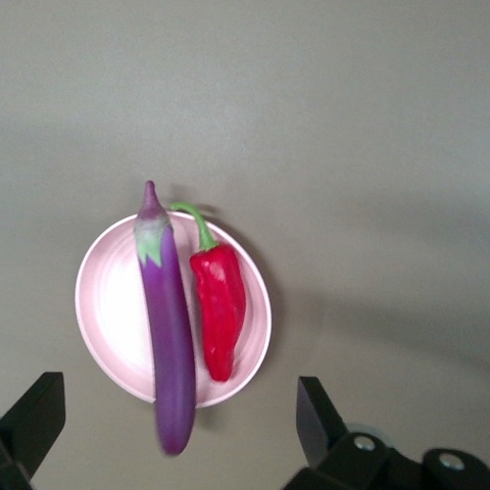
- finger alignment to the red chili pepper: 18mm right, then 33mm up
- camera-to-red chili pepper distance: 334mm
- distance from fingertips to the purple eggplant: 181mm
